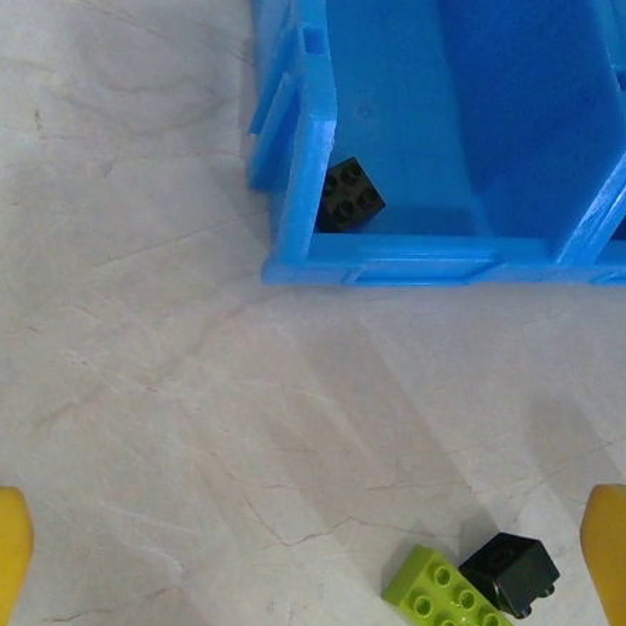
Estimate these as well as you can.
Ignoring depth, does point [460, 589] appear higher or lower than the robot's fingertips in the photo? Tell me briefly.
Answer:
In the photo, point [460, 589] appears lower than the robot's fingertips.
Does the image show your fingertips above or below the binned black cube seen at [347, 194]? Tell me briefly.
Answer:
In the image, the fingertips are below the binned black cube seen at [347, 194].
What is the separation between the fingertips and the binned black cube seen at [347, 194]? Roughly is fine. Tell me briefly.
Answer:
About 222 mm.
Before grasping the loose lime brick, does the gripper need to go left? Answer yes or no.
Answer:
No.
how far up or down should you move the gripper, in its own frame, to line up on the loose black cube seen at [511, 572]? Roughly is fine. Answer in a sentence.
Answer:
Go 149 mm down.
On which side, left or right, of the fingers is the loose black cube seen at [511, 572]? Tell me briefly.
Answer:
Should be right.
